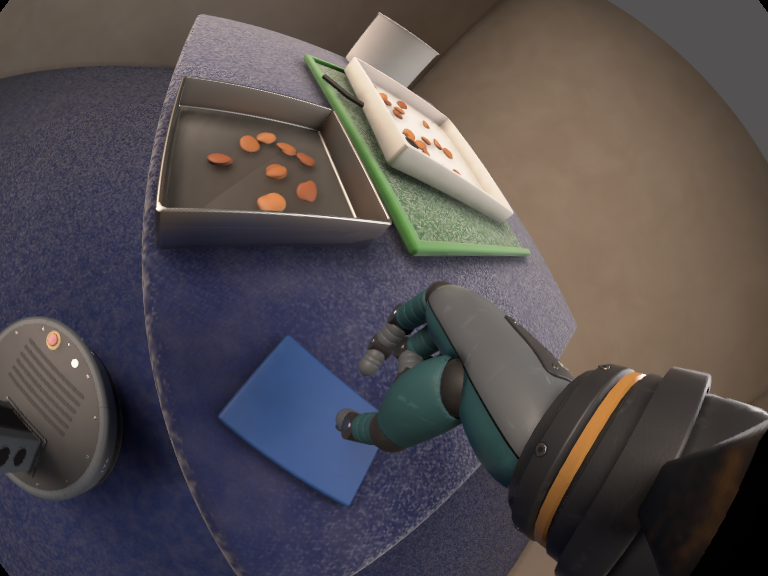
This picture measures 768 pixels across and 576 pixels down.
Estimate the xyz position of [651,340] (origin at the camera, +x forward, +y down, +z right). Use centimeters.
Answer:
(125.3, 34.2, 174.5)

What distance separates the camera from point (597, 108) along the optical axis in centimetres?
130.5

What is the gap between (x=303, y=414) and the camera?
7.61 inches

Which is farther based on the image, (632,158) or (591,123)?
(591,123)

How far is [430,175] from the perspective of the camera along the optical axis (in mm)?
469

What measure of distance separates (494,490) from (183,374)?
165.7 centimetres

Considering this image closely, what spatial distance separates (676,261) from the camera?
1.10 metres

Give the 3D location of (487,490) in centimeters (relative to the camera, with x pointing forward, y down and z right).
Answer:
(117.8, 107.6, 55.0)

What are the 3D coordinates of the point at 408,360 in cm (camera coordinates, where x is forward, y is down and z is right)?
(16.4, 4.3, 1.4)

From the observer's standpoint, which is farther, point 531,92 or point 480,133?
point 480,133

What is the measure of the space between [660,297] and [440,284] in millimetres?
2029

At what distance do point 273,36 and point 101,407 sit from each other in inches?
42.50

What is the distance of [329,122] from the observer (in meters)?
0.39

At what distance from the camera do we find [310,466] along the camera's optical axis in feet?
0.57

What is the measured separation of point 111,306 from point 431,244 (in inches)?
38.77

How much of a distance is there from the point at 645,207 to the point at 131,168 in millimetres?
2813

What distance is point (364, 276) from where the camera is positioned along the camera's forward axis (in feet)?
1.05

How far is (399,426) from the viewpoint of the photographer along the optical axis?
102 millimetres

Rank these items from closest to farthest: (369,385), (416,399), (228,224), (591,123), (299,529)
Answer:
(416,399) < (299,529) < (228,224) < (369,385) < (591,123)

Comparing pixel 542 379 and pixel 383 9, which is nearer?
pixel 542 379

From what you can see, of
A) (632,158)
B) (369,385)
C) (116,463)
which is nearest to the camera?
(369,385)

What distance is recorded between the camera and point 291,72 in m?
0.49

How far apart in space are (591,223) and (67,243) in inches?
106.76
